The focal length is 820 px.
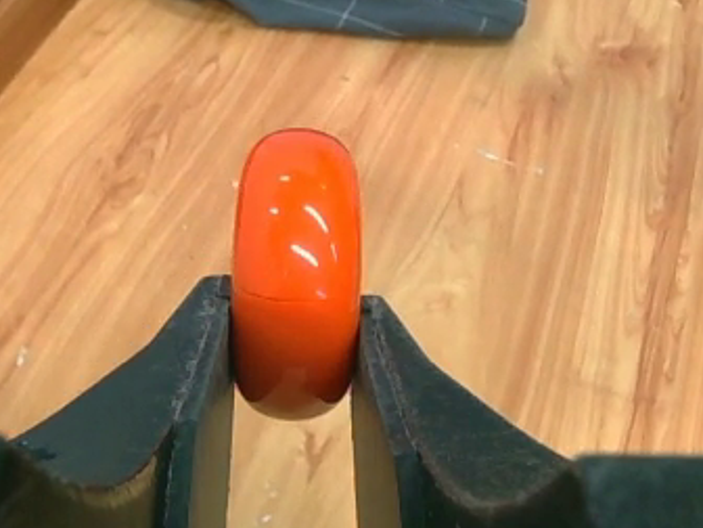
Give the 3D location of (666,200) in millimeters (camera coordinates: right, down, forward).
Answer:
(186, -39, 495)

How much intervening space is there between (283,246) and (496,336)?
324mm

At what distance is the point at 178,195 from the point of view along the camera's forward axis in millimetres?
458

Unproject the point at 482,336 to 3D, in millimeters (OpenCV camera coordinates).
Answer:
(67, 36, 430)

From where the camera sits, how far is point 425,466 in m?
0.07

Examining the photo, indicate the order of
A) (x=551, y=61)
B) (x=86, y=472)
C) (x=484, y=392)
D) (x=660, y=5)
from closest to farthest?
(x=86, y=472), (x=484, y=392), (x=551, y=61), (x=660, y=5)

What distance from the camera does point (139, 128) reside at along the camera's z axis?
0.48 m

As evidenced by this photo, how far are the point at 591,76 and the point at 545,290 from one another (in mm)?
181

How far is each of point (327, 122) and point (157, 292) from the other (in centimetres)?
15.5

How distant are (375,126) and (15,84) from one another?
226 millimetres

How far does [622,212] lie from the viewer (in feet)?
1.59

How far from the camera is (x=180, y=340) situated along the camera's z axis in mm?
112

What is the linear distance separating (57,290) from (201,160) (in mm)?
114

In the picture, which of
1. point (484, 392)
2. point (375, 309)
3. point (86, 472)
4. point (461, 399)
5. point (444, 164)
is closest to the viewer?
point (86, 472)

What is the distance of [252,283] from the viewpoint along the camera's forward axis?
0.12 metres

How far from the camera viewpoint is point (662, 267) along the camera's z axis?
46.7 cm

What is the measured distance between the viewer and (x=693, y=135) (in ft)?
1.74

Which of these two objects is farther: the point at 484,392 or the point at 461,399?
the point at 484,392

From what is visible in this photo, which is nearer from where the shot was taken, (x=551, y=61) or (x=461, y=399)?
(x=461, y=399)

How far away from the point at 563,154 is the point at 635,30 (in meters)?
0.14

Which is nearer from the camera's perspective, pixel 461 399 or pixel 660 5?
pixel 461 399

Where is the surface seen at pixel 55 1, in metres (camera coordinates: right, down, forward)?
(-0.193, -0.171, 0.510)

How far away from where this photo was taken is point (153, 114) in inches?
19.27
